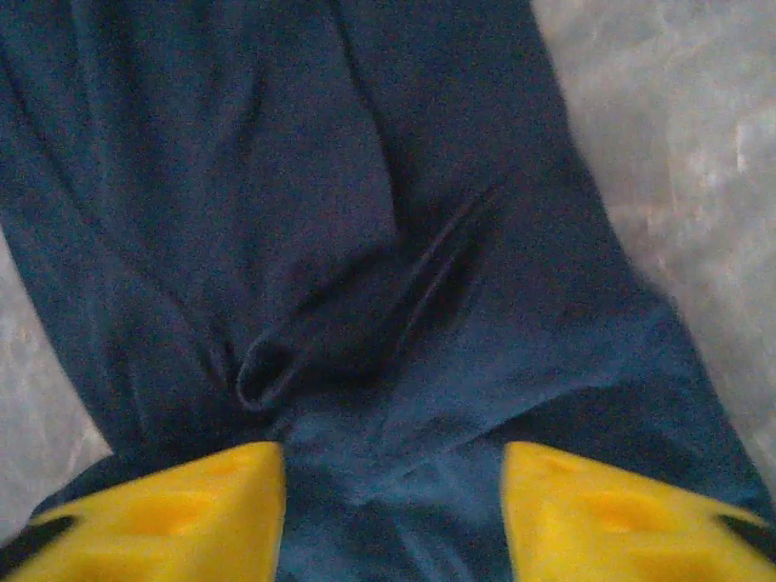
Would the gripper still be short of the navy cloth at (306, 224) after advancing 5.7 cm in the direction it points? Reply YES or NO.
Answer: YES.
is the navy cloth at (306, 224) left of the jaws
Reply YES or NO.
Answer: YES.
